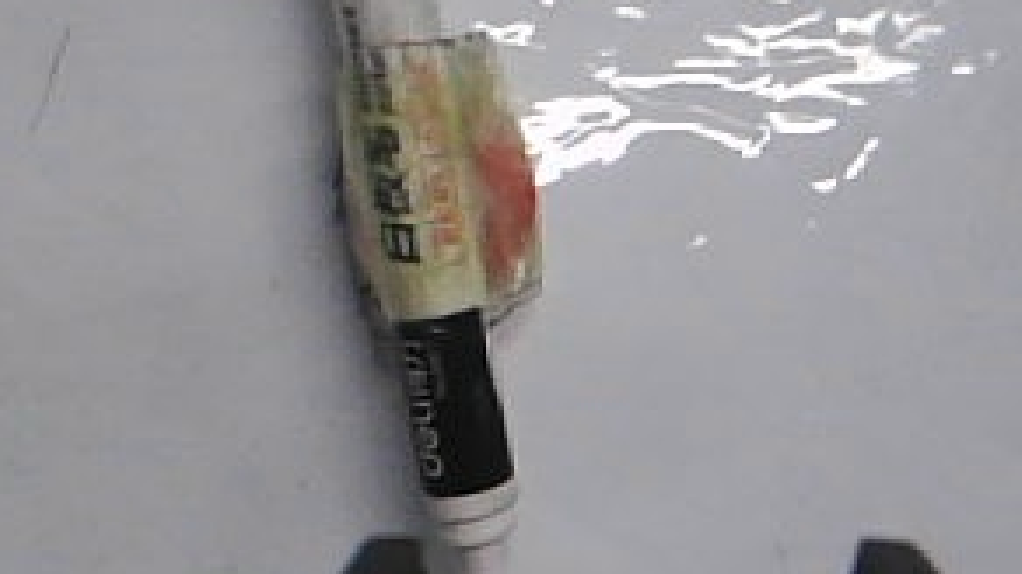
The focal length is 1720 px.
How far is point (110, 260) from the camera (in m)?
0.266
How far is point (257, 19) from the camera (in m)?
0.268
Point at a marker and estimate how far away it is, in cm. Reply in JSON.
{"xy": [407, 169], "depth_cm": 24.7}
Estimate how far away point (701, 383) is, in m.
0.287
